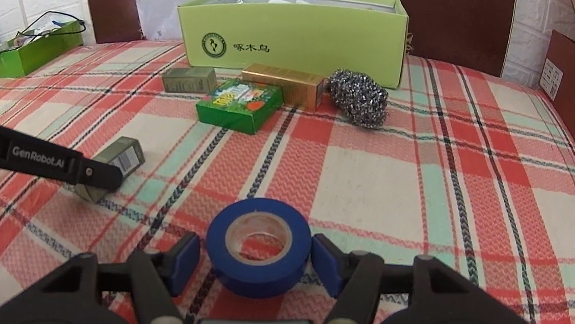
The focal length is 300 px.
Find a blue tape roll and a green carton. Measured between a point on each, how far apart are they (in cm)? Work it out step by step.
Blue tape roll: pixel (258, 280), depth ≈ 12.2 cm
Green carton: pixel (238, 105), depth ≈ 26.4 cm
Offset in the image plane ≈ 10.5 cm
Depth offset = 26.4 − 12.2 = 14.2 cm
Straight-line distance = √(offset in the image plane² + depth offset²) = √(10.5² + 14.2²) = 17.7 cm
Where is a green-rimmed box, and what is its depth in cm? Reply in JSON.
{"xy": [357, 30], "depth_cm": 28.3}
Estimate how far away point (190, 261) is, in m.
0.119
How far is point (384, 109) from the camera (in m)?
0.253
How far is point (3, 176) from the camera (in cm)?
24.3
